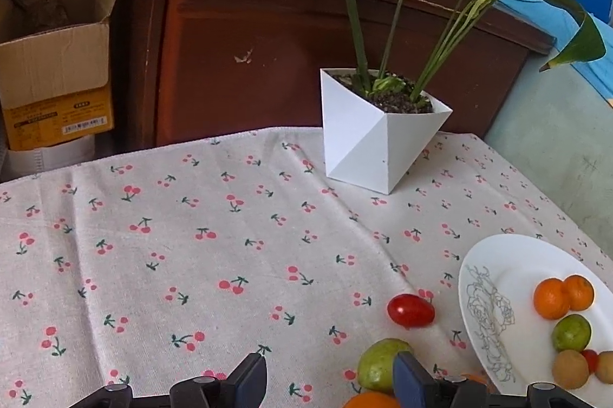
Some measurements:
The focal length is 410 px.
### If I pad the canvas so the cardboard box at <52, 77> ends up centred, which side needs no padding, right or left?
Right

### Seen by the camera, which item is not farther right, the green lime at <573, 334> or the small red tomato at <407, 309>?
The small red tomato

